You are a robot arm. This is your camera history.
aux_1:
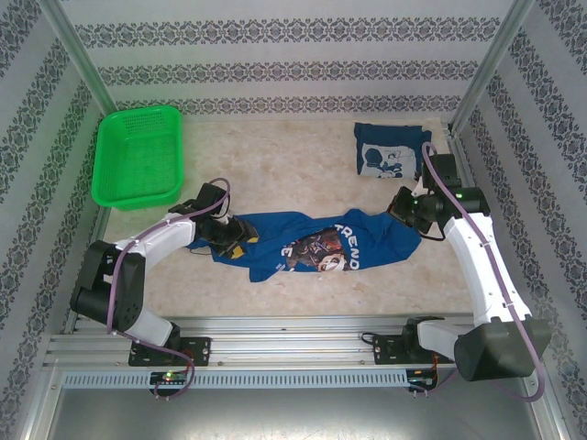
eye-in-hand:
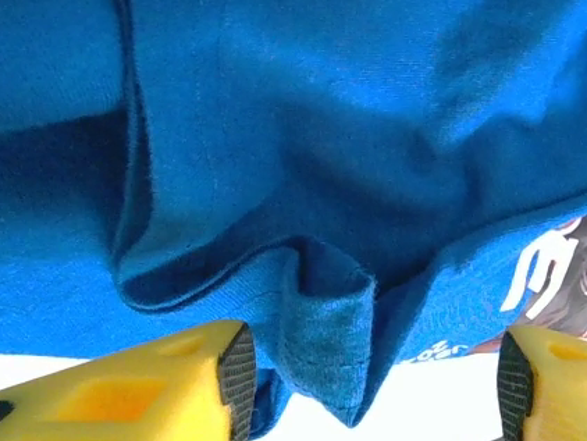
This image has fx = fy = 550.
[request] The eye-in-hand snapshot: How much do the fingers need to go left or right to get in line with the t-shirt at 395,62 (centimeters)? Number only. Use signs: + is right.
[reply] +0.4
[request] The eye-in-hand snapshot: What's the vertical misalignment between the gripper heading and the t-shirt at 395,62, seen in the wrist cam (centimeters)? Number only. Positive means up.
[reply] +3.6
